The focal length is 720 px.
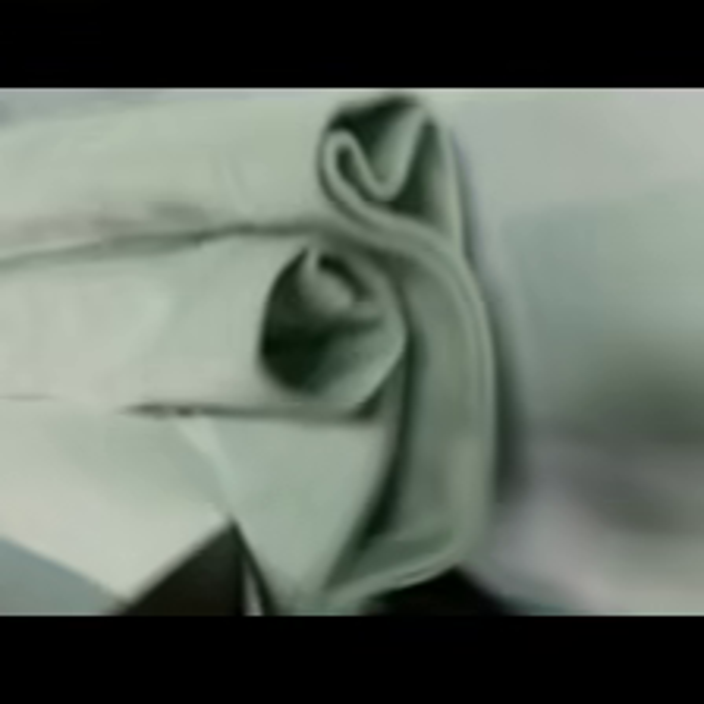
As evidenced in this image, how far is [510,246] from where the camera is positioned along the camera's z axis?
124 millimetres

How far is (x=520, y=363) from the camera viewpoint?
13.1 centimetres

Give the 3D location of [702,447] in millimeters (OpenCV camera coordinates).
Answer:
(68, 10, 125)

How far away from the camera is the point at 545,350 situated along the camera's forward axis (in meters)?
0.130

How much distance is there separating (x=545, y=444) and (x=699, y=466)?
0.026 m

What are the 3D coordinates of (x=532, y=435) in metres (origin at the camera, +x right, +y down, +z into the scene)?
(0.044, 0.009, 0.139)

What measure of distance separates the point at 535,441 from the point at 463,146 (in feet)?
0.189

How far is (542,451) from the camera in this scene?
0.141m

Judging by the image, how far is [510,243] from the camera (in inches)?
4.87

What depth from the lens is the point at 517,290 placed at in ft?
0.415

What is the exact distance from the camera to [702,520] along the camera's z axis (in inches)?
5.21

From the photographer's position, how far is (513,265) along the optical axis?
125 mm

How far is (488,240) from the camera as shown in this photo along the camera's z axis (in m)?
0.124

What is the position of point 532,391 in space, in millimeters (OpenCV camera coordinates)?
(42, 0, 133)
